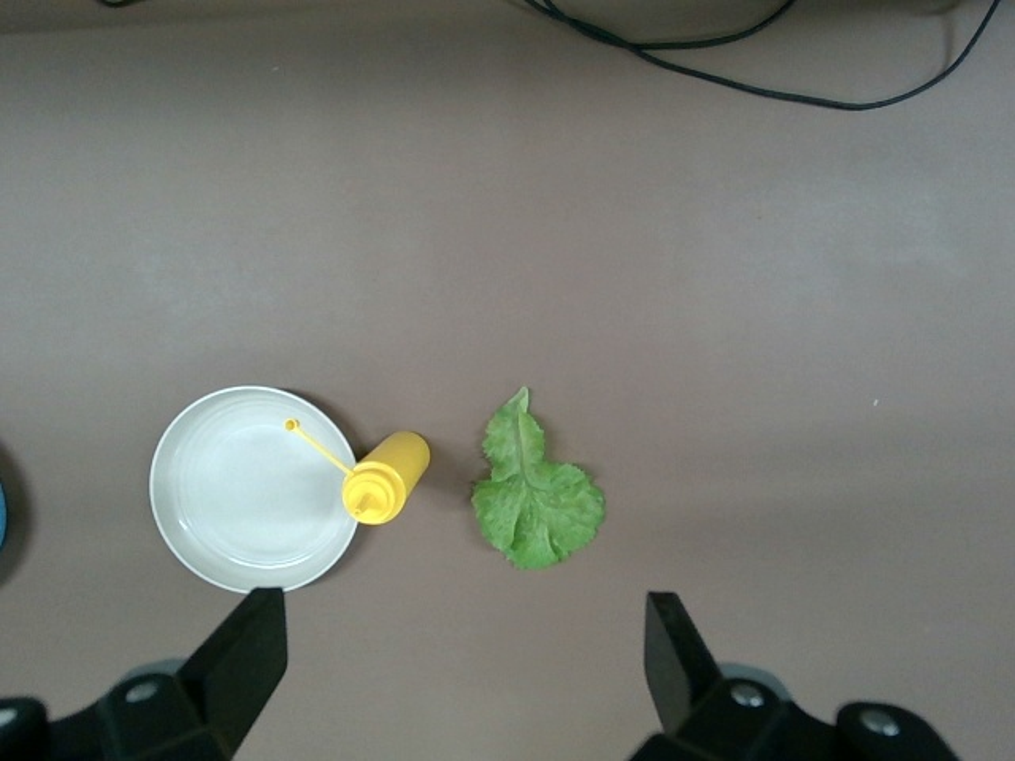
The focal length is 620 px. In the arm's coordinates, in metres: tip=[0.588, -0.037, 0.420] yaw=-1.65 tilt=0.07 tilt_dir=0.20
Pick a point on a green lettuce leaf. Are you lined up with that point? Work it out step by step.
Green lettuce leaf: at (541, 508)
Going straight down, the gripper lands at: (504, 424)
Error right in the picture ≈ 0.033 m
Error up in the picture ≈ -0.080 m
Picture right, in the arm's axes = (cos(yaw), sin(yaw)) = (cos(-1.65), sin(-1.65)) = (-0.079, -0.997)
Picture up, in the arm's axes = (-sin(yaw), cos(yaw)) = (0.997, -0.079)
Move = error right × picture right + error up × picture up = 0.033 × (-0.079, -0.997) + (-0.080) × (0.997, -0.079) = (-0.082, -0.027) m
Goal = tip + move = (0.588, -0.037) + (-0.082, -0.027) = (0.506, -0.064) m
Distance to move = √((-0.082)² + (-0.027)²) = 0.086 m
Lined up (within 0.02 m)? 0.086 ≥ 0.02, so no
